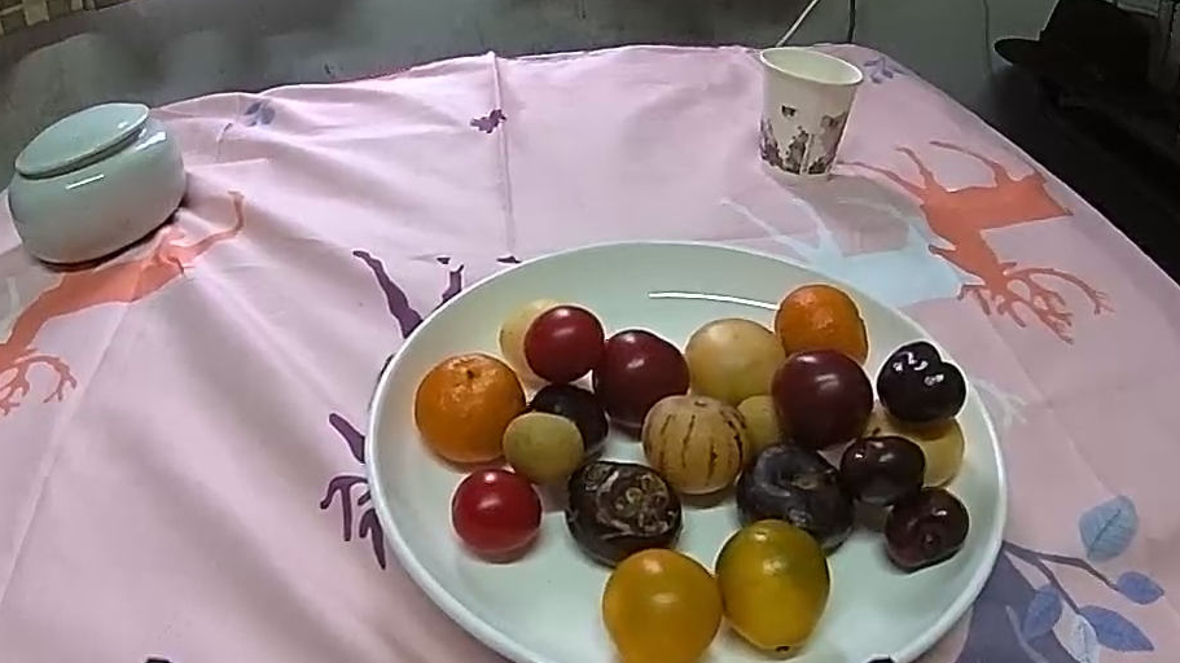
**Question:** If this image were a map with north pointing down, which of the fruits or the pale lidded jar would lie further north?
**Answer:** the fruits

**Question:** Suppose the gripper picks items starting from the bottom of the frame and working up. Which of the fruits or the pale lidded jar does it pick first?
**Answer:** the fruits

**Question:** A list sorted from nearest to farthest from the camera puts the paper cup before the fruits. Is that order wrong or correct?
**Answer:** wrong

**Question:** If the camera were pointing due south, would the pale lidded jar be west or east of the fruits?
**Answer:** east

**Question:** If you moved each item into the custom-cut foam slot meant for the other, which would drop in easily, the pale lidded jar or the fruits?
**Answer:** the fruits

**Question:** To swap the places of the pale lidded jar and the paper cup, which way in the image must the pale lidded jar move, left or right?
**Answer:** right

